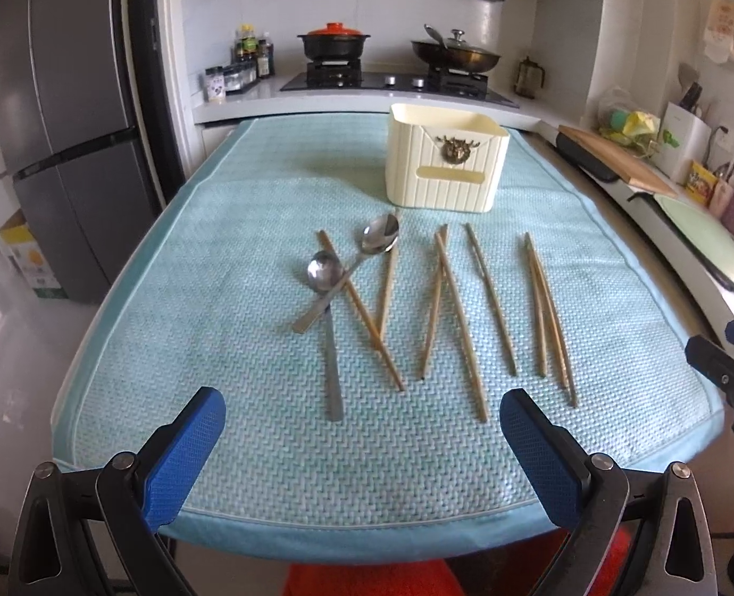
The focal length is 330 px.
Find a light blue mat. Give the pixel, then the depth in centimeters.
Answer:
(236, 450), 21.5 centimeters

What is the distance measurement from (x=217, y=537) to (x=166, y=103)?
0.965 m

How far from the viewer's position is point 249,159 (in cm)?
58.0

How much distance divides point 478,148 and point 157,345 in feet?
1.459

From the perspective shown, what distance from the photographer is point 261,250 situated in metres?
0.382

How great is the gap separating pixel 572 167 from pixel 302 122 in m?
0.706

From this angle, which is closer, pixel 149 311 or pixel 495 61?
pixel 149 311

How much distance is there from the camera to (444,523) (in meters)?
0.190

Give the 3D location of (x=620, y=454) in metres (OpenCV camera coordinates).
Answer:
(0.234, 0.143, 0.208)

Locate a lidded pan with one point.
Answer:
(456,53)

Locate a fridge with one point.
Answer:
(60, 131)

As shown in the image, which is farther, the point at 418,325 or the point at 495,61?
the point at 495,61

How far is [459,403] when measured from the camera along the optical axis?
0.819ft

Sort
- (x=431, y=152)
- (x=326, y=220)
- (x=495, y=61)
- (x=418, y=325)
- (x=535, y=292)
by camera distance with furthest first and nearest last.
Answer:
(x=495, y=61) → (x=326, y=220) → (x=431, y=152) → (x=535, y=292) → (x=418, y=325)

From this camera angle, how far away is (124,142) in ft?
2.359

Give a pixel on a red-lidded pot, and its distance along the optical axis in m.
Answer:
[334,41], 0.817 m

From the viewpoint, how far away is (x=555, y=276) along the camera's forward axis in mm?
373

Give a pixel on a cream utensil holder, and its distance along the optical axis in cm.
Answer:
(443, 157), 39.8 cm

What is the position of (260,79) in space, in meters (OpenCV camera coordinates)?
(-0.415, -0.860, 1.035)

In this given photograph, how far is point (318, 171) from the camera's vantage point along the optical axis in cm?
53.7

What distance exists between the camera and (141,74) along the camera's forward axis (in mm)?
578

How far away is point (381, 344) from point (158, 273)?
288 mm
